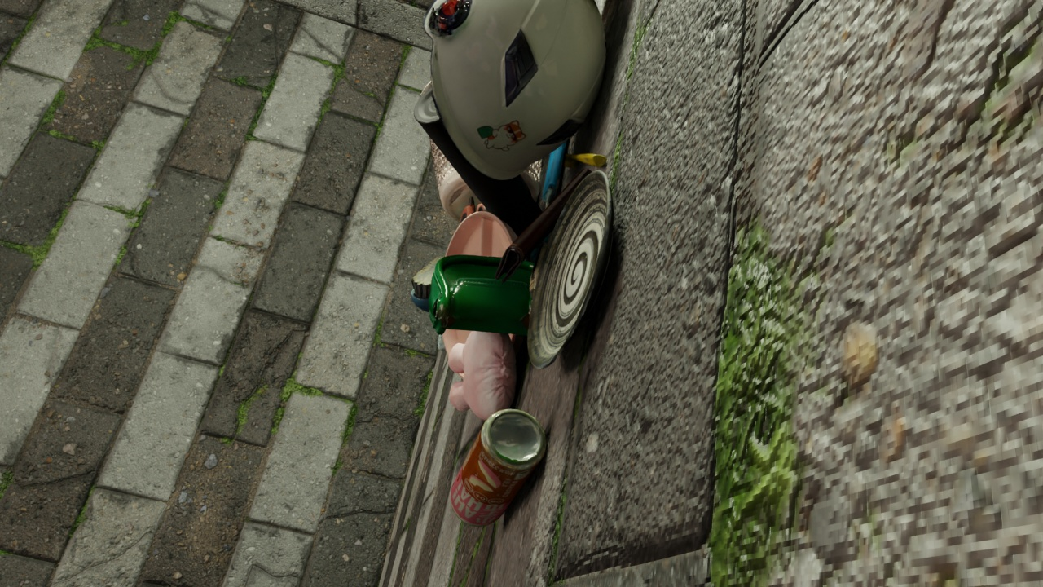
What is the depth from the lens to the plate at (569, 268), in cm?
64.9
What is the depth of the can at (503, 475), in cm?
68.4
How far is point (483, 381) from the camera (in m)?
0.886
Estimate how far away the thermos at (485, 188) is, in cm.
97.3
